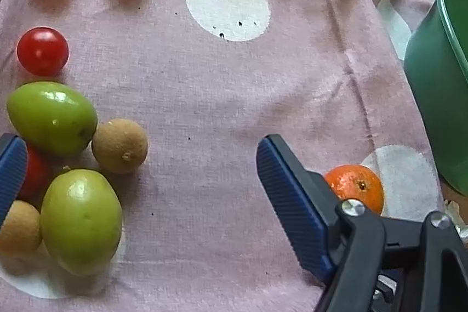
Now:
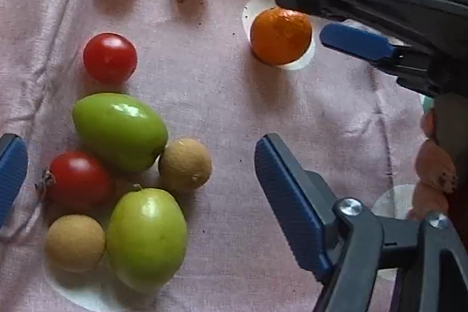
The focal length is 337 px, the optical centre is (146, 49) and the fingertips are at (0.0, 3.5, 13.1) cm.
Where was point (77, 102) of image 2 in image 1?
[11, 94]
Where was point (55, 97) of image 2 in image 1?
out of view
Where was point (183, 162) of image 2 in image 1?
[111, 141]
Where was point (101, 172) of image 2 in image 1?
[35, 158]
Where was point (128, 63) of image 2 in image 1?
[59, 53]
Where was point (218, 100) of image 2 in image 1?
[161, 80]
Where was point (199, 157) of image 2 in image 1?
[130, 135]
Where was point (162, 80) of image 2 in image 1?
[100, 67]
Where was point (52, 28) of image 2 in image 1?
out of view
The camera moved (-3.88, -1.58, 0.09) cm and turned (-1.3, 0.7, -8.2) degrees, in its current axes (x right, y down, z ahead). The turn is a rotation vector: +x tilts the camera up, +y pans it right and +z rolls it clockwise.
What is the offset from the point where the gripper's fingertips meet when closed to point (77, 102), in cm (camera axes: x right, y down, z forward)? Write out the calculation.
Match in image 1: (11, 94)
Lens distortion: too large to triangulate
Depth ≈ 15.4 cm
Right of the camera = (x - centre x) * depth / focal length = (77 - 146) * 15.4 / 337 = -3.2 cm
Down from the camera = (y - centre y) * depth / focal length = (102 - 49) * 15.4 / 337 = 2.4 cm
Offset = (right, down, depth) - fingertips = (-3.2, 2.4, 15.4) - (0.0, 3.5, 13.1) = (-3.2, -1.1, 2.3) cm
Between the fingers? no
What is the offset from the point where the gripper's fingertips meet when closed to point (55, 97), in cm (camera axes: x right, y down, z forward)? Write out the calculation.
Match in image 1: out of view, so can't triangulate
Depth ≈ 15.3 cm
Right of the camera ≈ -4.3 cm
Down from the camera ≈ 2.2 cm
Offset = (right, down, depth) - fingertips = (-4.3, 2.2, 15.3) - (0.0, 3.5, 13.1) = (-4.3, -1.3, 2.2) cm
Between the fingers? no
